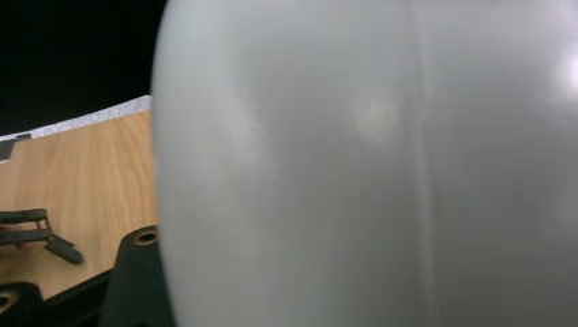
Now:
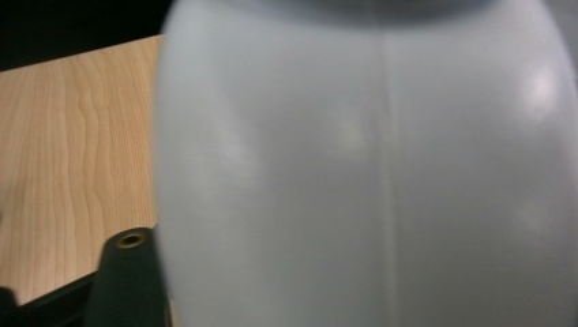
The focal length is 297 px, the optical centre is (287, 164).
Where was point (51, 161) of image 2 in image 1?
[115, 214]
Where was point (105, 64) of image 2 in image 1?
[146, 126]
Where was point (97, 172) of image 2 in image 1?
[154, 224]
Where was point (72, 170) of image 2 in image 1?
[134, 223]
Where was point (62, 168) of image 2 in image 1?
[125, 220]
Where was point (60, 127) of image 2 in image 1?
[117, 184]
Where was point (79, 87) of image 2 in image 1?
[127, 148]
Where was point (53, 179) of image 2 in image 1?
[120, 229]
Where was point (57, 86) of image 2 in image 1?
[109, 146]
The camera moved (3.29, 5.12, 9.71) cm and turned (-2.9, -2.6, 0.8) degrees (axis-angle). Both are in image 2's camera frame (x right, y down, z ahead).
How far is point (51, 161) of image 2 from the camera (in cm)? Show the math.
Same point in image 1: (115, 214)
Lens distortion: small
Corrected for the turn = (115, 214) rotated by (2.9, 2.6, -0.8) degrees = (134, 200)
Disparity in x = 134 − 51 = 83 px
Pixels from centre = 134 − 287 = -153 px
Depth = (focal length × move right − pixels from centre × move ahead) / disparity = (297 × 3.29 − (-153) × 9.71) / 83 = (977.13 − (-1485.63)) / 83 = 2462.76 / 83 = 29.7 cm
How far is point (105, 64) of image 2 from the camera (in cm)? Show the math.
Same point in image 1: (146, 126)
Lens distortion: small
Corrected for the turn = (146, 126) rotated by (2.9, 2.6, -0.8) degrees = (161, 113)
Disparity in x = 161 − 105 = 56 px
Pixels from centre = 161 − 287 = -126 px
Depth = (focal length × move right − pixels from centre × move ahead) / disparity = (297 × 3.29 − (-126) × 9.71) / 56 = (977.13 − (-1223.46)) / 56 = 2200.59 / 56 = 39.3 cm
